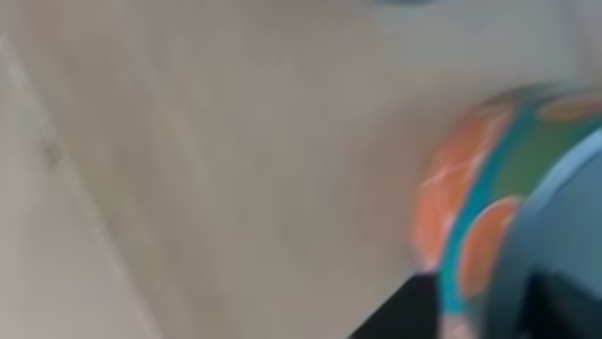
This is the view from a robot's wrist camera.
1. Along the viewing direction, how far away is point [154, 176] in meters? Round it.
0.14
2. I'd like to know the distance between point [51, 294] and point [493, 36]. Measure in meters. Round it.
0.12
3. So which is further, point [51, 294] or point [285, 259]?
point [51, 294]
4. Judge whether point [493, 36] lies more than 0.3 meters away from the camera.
No.
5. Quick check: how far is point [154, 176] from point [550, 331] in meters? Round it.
0.09
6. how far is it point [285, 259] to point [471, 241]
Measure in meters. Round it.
0.05
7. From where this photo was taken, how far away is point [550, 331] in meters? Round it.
0.08
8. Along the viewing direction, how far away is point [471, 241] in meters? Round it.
0.11
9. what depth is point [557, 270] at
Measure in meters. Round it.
0.10
